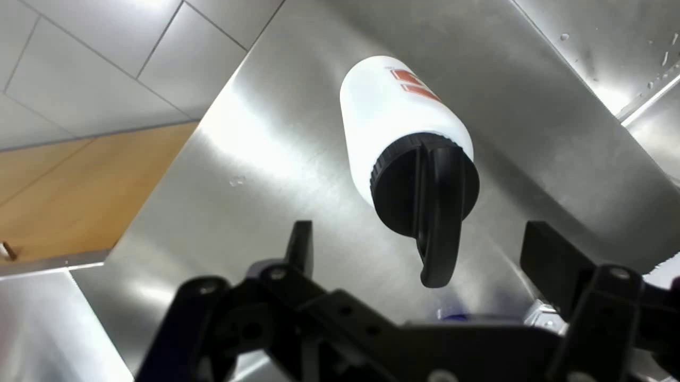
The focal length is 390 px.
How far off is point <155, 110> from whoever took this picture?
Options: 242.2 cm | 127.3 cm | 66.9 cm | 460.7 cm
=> 127.3 cm
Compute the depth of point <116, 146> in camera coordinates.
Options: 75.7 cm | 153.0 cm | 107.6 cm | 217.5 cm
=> 107.6 cm
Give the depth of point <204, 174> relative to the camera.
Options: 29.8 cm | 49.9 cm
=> 49.9 cm
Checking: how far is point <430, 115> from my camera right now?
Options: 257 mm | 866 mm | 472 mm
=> 257 mm
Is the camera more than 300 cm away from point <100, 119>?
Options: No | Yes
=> No
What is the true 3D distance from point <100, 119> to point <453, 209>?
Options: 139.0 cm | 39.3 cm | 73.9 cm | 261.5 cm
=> 139.0 cm
